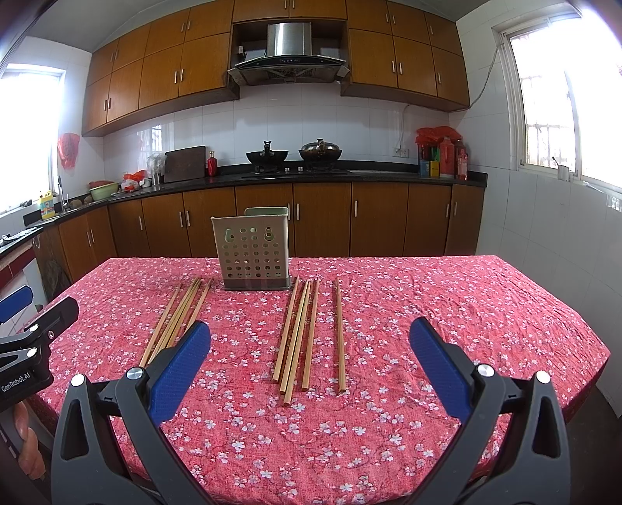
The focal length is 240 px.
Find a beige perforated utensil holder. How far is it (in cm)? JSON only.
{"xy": [251, 242], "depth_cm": 38.5}
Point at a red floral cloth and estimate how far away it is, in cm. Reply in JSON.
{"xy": [366, 444], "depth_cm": 15.8}
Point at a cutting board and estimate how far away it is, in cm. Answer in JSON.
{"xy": [184, 164], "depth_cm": 172.3}
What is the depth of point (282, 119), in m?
1.73
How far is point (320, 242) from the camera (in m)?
1.55
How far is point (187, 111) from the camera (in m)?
1.62
